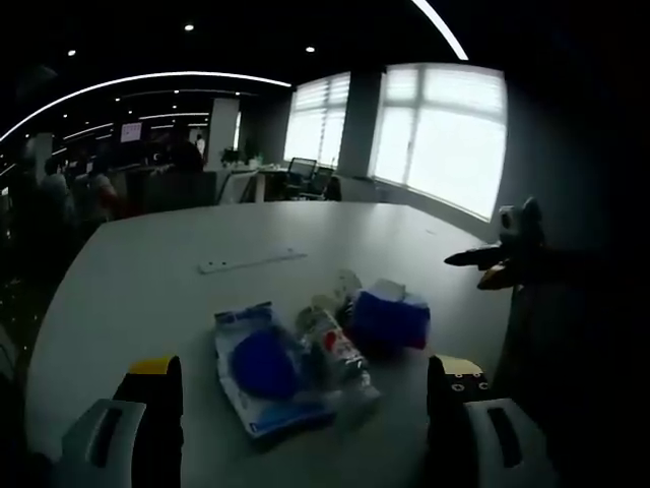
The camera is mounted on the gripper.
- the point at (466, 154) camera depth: 152.2 cm
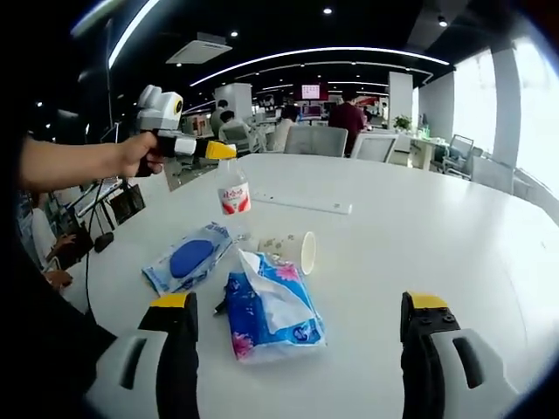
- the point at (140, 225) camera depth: 47.1 cm
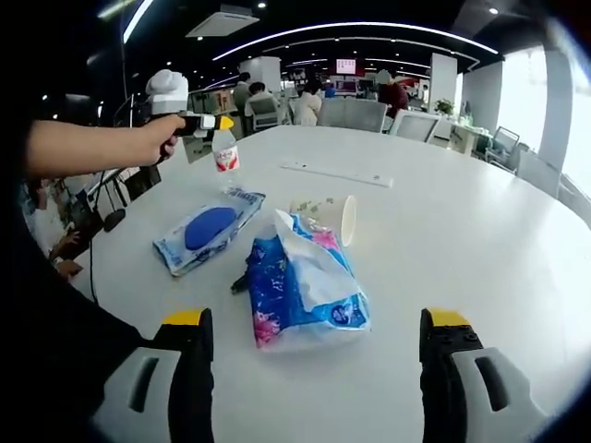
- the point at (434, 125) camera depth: 103.2 cm
